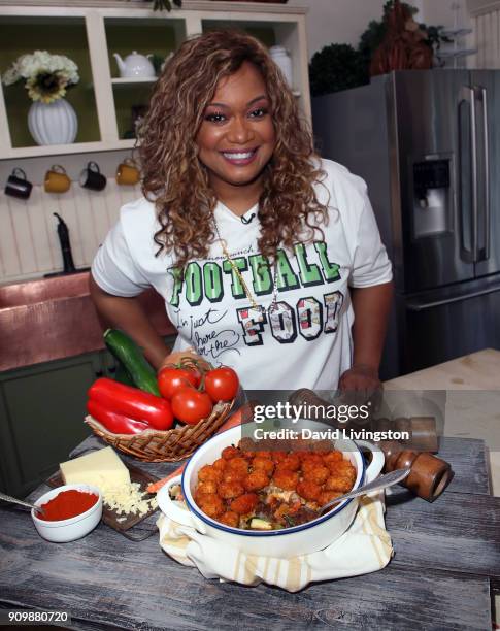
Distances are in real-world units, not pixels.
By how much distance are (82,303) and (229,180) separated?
1.14m

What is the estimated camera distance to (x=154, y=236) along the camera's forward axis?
1.38 meters

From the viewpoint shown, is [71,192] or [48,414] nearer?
[48,414]

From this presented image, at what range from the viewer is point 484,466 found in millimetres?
907

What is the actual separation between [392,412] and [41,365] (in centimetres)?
157

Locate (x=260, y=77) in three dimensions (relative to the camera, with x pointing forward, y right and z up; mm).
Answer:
(1301, 23, 540)

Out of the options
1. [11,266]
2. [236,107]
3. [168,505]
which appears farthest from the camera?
[11,266]

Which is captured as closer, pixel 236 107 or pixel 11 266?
pixel 236 107

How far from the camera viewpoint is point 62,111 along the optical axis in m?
2.45

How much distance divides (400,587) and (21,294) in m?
2.35

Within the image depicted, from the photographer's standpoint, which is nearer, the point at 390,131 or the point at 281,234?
the point at 281,234

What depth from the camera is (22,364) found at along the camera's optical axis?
2.15 meters

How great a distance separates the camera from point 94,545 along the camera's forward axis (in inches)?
31.4

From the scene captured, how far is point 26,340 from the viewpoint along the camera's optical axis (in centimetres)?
216

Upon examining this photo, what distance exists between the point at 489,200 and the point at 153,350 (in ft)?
6.78

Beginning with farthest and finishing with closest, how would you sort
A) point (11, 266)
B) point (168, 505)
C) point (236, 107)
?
point (11, 266) > point (236, 107) > point (168, 505)

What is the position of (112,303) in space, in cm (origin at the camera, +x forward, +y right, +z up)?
(160, -38, 3)

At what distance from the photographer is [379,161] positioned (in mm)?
2711

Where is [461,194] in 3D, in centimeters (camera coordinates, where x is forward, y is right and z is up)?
(280, 103, 59)

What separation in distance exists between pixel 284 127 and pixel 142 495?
900 mm

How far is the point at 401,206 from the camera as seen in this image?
2.64 metres

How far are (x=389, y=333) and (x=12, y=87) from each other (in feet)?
6.95

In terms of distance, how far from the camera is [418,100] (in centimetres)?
261
